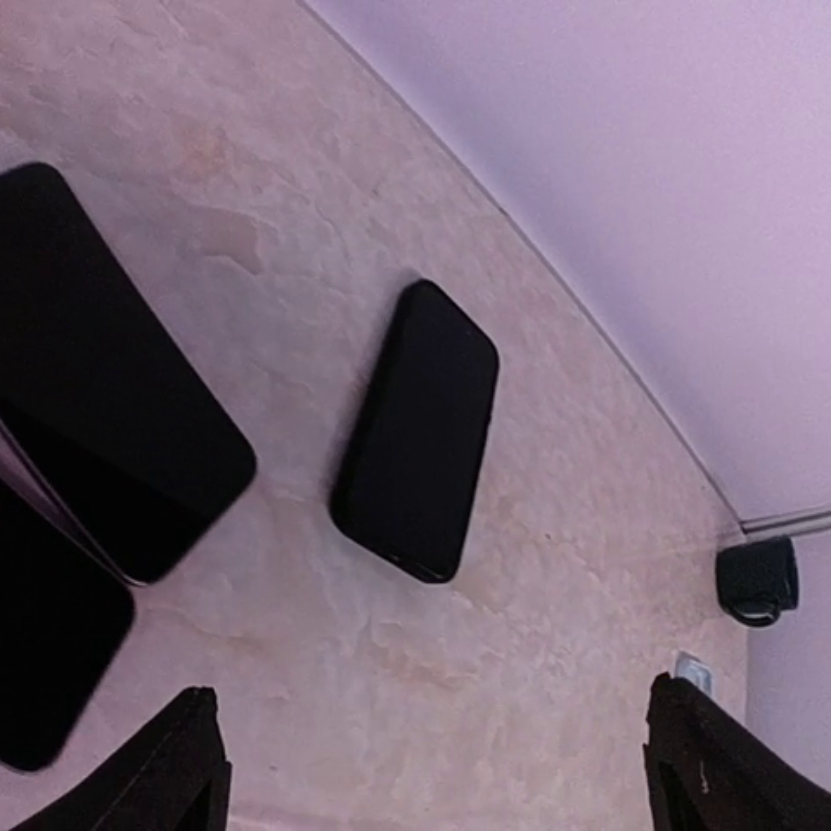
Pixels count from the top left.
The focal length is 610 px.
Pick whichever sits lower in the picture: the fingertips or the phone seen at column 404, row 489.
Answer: the fingertips
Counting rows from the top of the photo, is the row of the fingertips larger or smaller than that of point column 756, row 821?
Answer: smaller
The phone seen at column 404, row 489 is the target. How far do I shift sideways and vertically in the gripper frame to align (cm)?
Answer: left: 1.1 cm / down: 6.2 cm
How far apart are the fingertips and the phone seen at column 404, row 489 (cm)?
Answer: 18.0 cm
